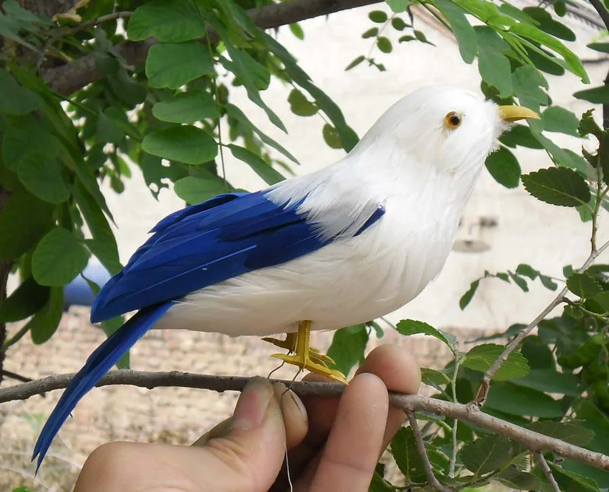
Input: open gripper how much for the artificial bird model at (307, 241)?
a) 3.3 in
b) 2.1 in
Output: a)
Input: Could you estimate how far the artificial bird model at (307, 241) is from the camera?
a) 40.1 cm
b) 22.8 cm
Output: a)
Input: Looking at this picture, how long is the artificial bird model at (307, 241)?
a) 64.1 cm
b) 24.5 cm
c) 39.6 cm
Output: b)
